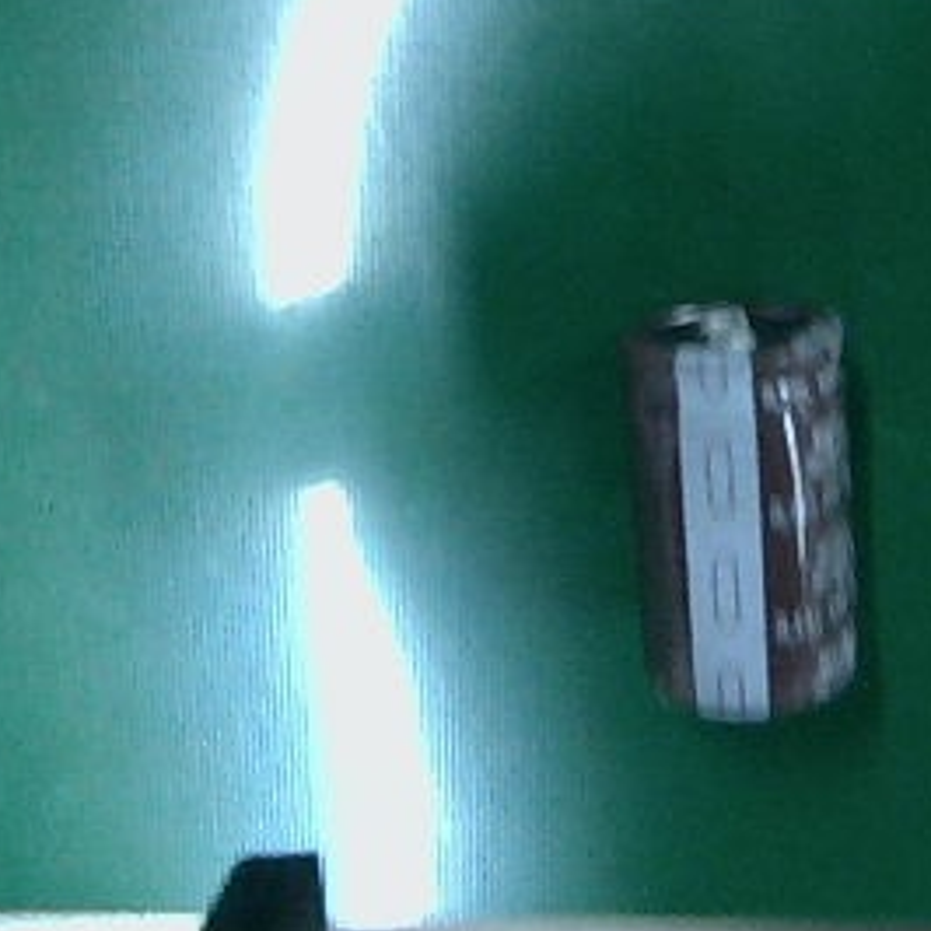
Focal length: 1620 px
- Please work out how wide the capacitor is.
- About 3.0cm.
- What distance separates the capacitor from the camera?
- About 21.8cm.
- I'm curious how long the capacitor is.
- About 6.0cm.
